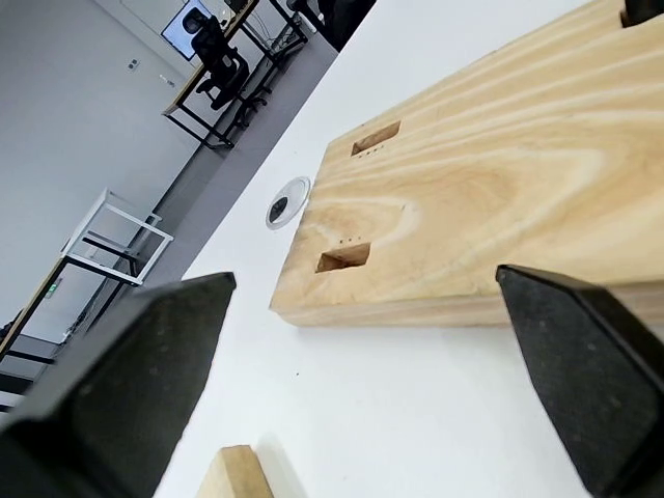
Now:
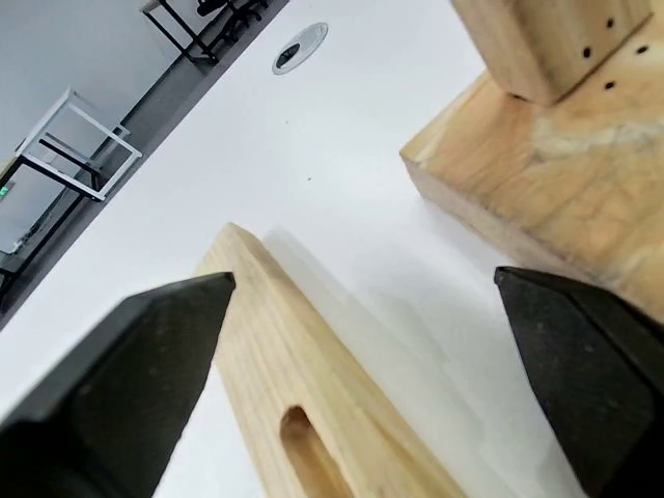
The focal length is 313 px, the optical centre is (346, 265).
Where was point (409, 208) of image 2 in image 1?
[395, 412]
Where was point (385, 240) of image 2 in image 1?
[375, 452]
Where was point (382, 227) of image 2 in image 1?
[371, 433]
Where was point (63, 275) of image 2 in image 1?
hidden
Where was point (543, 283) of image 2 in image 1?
on the gripper
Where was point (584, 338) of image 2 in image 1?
on the gripper
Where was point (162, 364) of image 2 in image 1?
on the gripper
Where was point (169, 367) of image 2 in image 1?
on the gripper
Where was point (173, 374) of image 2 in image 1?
on the gripper
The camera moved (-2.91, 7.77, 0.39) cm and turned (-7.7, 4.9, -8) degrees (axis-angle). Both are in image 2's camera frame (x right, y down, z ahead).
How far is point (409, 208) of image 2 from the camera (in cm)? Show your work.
Same point in image 1: (395, 412)
Lens distortion: small
With the camera's turn undone = (395, 412) rotated by (7.7, -4.9, 8) degrees = (349, 366)
Disparity in y = 366 - 208 = 158 px
Pixels from centre = 366 - 265 = 101 px
Depth = (focal length · move down - pixels from centre · move ahead) / disparity = (313 · 7.77 - 101 · 0.39) / 158 = (2432.01 - 39.39) / 158 = 2392.62 / 158 = 15.1 cm
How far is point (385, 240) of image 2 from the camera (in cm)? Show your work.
Same point in image 1: (375, 452)
Lens distortion: small
With the camera's turn undone = (375, 452) rotated by (7.7, -4.9, 8) degrees = (325, 399)
Disparity in y = 399 - 240 = 159 px
Pixels from centre = 399 - 265 = 134 px
Depth = (focal length · move down - pixels from centre · move ahead) / disparity = (313 · 7.77 - 134 · 0.39) / 159 = (2432.01 - 52.26) / 159 = 2379.75 / 159 = 15.0 cm
